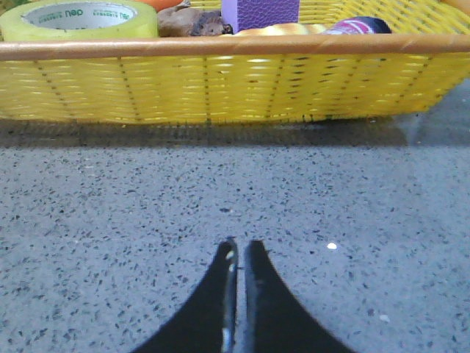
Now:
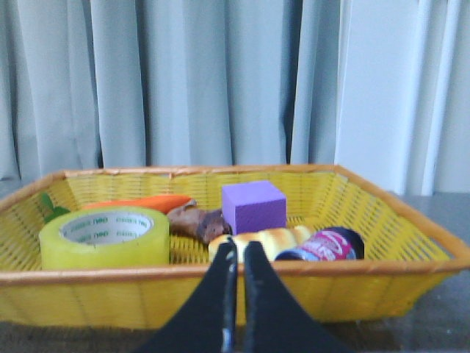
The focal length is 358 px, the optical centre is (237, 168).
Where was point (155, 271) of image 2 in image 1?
[136, 44]
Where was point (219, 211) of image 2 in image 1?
[218, 12]
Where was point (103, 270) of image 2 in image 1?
[71, 42]
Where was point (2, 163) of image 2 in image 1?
out of view
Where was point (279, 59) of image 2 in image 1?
out of view
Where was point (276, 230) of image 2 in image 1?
[287, 24]
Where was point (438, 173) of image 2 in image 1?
out of view
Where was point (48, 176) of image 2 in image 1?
out of view
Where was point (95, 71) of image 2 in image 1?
out of view
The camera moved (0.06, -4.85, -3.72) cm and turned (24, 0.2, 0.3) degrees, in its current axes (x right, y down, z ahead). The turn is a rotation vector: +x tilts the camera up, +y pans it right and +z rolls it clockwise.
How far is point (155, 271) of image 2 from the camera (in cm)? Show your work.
Match in image 1: (136, 44)
Lens distortion: small
With the camera's turn undone = (136, 44) rotated by (-24, -0.2, -0.3) degrees = (140, 199)
Shift in y = 199 − 271 = -72 px
Pixels from centre = 199 − 168 = 31 px
Depth = (focal length × move down − pixels from centre × move ahead) / shift = (358 × (-4.85) − 31 × (-3.72)) / (-72) = (-1736.3 − (-115.32)) / (-72) = -1620.98 / (-72) = 22.5 cm
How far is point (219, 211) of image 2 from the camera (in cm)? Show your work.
Match in image 1: (218, 12)
Lens distortion: small
With the camera's turn undone = (218, 12) rotated by (-24, -0.2, -0.3) degrees = (218, 171)
Shift in y = 171 − 211 = -40 px
Pixels from centre = 171 − 168 = 3 px
Depth = (focal length × move down − pixels from centre × move ahead) / shift = (358 × (-4.85) − 3 × (-3.72)) / (-40) = (-1736.3 − (-11.16)) / (-40) = -1725.14 / (-40) = 43.1 cm
